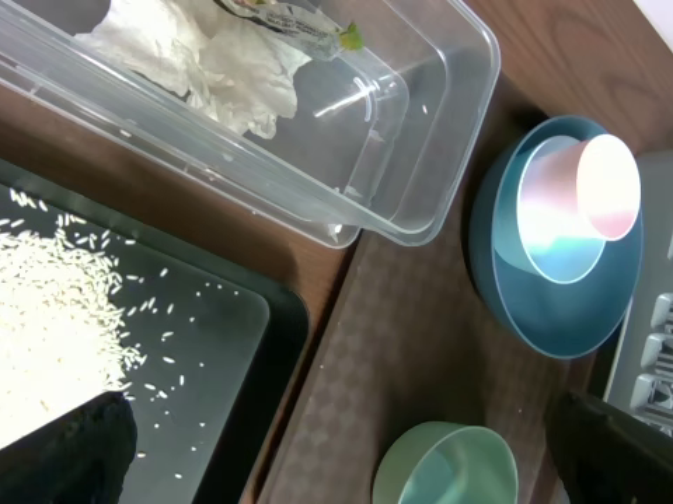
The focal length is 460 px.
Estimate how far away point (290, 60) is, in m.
0.259
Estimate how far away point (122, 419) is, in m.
0.092
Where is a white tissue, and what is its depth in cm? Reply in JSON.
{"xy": [201, 51], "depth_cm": 23.8}
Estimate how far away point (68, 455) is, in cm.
7.3
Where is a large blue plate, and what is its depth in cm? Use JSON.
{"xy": [562, 317], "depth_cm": 41.2}
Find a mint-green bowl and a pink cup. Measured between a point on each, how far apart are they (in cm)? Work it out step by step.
Mint-green bowl: at (447, 464), depth ≈ 37.5 cm
Pink cup: at (581, 196), depth ≈ 31.1 cm
Offset in the image plane ≈ 22.7 cm
Depth offset = 37.5 − 31.1 = 6.4 cm
Distance = √(offset in the image plane² + depth offset²) = √(22.7² + 6.4²) = 23.6 cm
